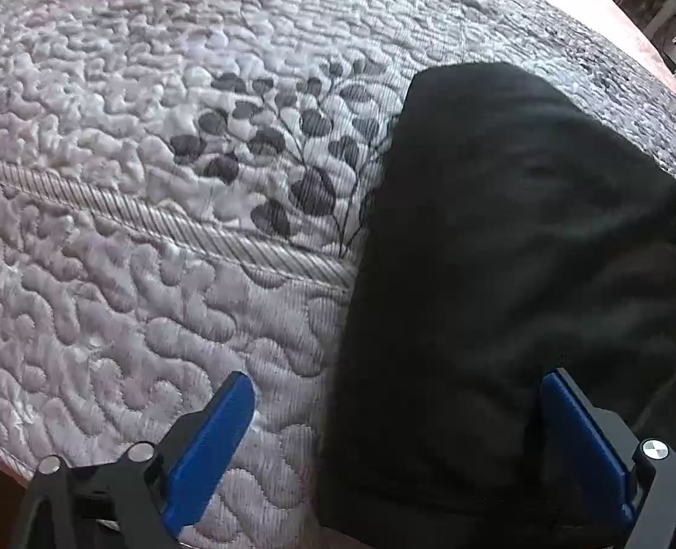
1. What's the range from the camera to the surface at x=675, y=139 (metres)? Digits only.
0.364
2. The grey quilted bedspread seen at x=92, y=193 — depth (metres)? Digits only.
0.186
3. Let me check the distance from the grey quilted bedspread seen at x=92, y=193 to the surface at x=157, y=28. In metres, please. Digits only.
0.164
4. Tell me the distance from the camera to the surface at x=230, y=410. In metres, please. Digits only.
0.106
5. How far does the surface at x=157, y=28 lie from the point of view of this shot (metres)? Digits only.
0.238
